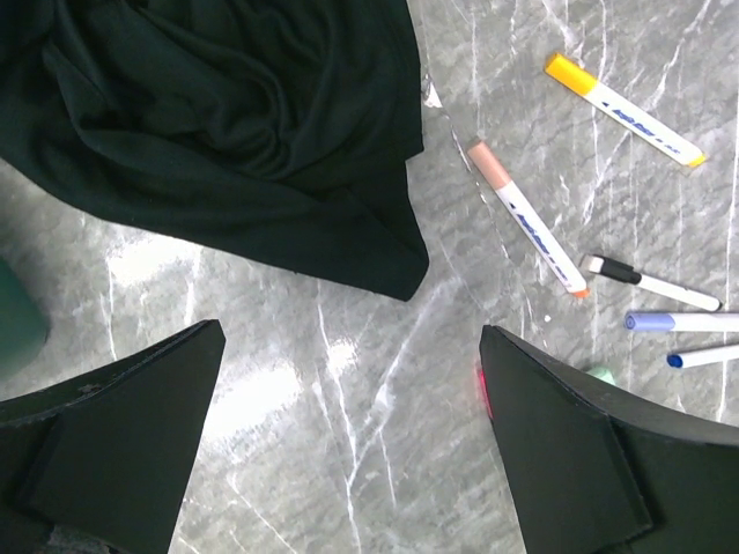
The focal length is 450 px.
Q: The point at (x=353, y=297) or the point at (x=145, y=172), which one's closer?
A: The point at (x=145, y=172).
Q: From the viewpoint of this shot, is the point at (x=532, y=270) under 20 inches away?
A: Yes.
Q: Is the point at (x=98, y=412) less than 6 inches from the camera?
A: Yes.
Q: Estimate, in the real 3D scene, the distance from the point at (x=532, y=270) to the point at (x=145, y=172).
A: 9.2 inches.
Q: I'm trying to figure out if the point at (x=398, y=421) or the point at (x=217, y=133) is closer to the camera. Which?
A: The point at (x=217, y=133).
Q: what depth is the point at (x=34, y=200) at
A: 9.6 inches.
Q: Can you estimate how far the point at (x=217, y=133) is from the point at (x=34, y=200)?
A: 4.5 inches.
